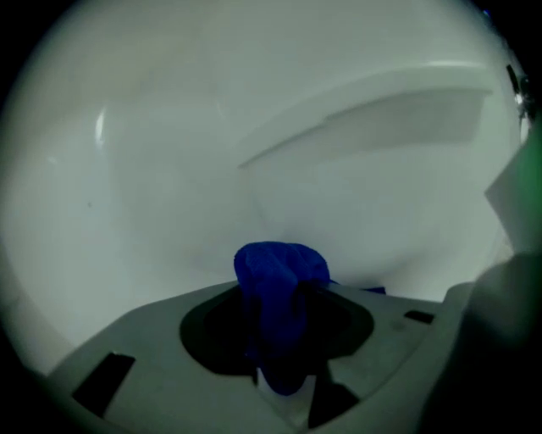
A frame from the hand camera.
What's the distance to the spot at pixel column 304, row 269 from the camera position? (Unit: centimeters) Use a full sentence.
The spot at pixel column 304, row 269 sits 8.9 cm from the camera.
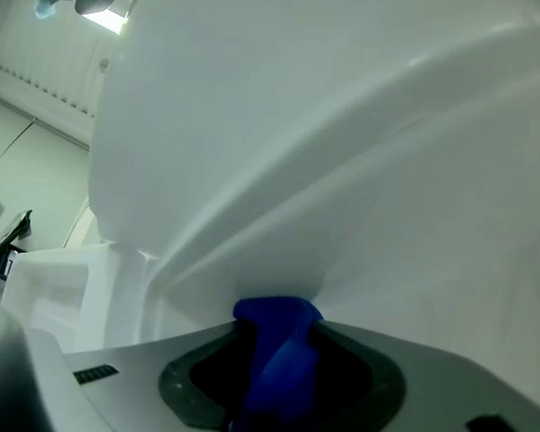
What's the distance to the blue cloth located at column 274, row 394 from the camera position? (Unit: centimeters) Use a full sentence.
The blue cloth located at column 274, row 394 sits 5.6 cm from the camera.
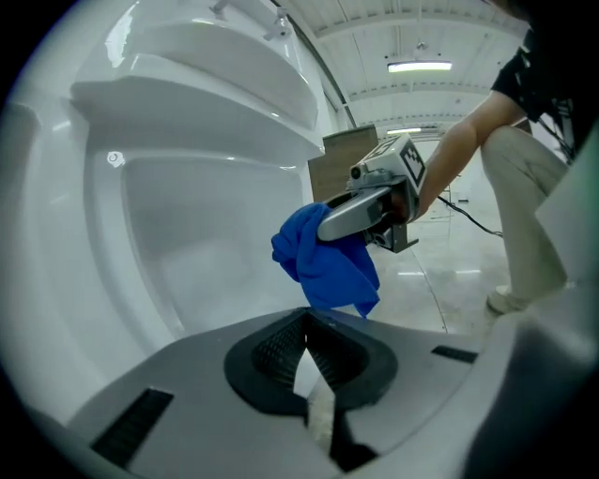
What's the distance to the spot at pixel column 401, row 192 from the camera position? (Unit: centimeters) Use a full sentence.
The spot at pixel column 401, row 192 sits 13.6 cm from the camera.
